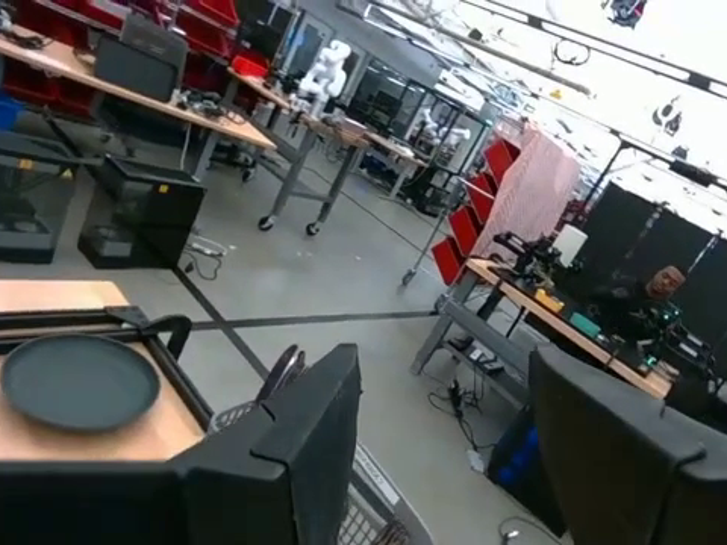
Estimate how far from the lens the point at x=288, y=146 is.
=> 148.0 inches
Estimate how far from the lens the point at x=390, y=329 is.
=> 135.5 inches
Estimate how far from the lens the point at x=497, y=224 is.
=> 156.3 inches
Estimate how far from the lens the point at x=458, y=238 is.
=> 166.6 inches
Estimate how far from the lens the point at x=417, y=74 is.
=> 220.9 inches
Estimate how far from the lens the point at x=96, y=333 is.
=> 31.6 inches
